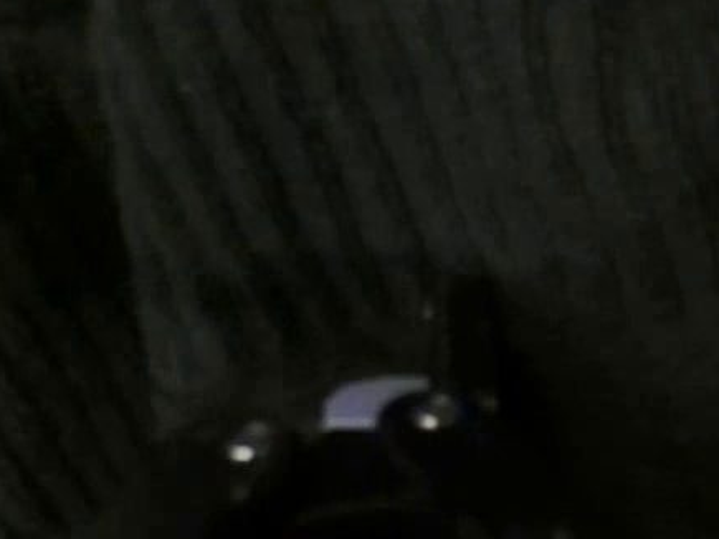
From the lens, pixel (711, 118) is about 14.5 cm away.
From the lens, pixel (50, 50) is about 17.5 cm away.
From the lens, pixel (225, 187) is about 15.2 cm away.
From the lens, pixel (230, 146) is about 15.1 cm away.
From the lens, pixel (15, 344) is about 18.1 cm away.
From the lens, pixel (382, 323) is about 15.4 cm away.
